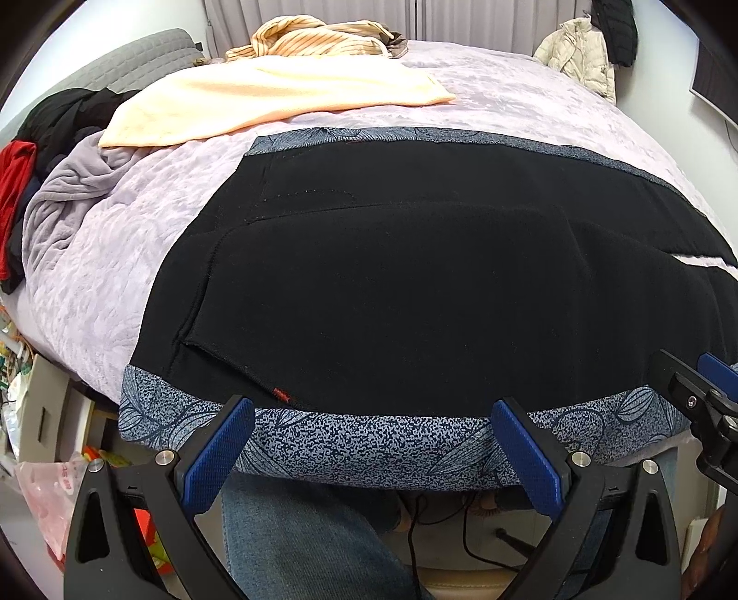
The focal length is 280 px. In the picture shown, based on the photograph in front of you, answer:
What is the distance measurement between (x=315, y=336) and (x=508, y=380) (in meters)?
0.096

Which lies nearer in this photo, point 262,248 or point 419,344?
point 419,344

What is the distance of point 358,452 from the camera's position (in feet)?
0.383

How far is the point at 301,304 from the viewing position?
14.5 cm

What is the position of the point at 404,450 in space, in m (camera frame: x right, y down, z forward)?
(0.015, 0.059, 0.115)

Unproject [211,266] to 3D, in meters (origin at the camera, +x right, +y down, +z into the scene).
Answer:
(-0.105, -0.032, 0.165)

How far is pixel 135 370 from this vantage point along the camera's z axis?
0.138 m

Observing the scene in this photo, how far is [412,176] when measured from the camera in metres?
0.220

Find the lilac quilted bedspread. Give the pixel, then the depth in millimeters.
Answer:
(507,105), 357 millimeters

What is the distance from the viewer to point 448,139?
0.844 feet

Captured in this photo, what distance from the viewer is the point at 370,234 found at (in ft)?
0.494

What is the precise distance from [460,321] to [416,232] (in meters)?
0.052

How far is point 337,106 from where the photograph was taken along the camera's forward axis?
35.0 cm

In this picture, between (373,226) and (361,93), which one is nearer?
(373,226)

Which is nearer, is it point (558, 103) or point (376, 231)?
point (376, 231)

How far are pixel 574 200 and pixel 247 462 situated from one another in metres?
0.322

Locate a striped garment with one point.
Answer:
(314, 39)

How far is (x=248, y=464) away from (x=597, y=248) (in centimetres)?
23.5

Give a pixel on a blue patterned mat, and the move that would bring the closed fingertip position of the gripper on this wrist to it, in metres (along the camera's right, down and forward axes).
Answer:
(370, 448), offset (0.000, 0.024, -0.014)

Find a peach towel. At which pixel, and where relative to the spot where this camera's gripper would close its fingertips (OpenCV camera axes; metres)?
(276, 103), offset (-0.161, -0.393, 0.235)

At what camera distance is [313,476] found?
0.409 feet
